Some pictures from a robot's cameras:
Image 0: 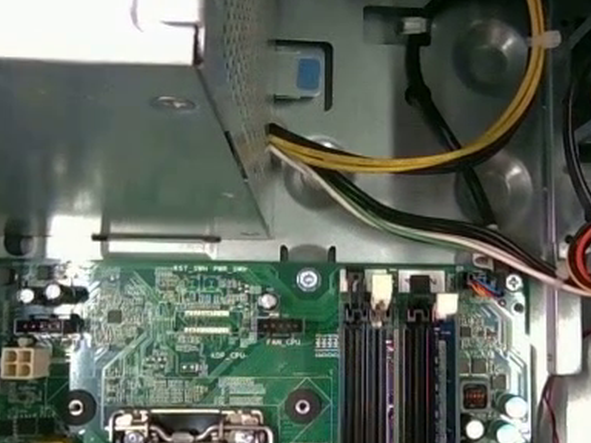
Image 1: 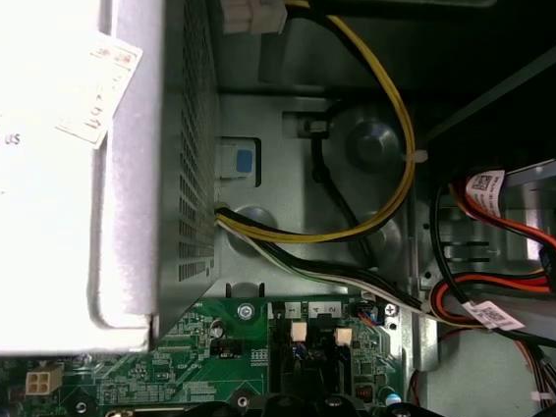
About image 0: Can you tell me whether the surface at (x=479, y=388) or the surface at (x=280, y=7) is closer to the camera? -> the surface at (x=479, y=388)
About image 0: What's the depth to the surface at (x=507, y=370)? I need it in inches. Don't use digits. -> eight inches
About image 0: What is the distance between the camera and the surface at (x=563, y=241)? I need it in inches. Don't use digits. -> eight inches
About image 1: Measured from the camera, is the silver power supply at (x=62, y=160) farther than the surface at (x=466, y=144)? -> no
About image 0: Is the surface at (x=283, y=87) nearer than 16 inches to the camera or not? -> yes
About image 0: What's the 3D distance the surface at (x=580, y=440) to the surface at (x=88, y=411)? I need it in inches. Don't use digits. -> seven inches
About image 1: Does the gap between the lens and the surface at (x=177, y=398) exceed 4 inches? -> yes
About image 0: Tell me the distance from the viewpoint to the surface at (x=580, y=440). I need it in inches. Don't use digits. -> eight inches
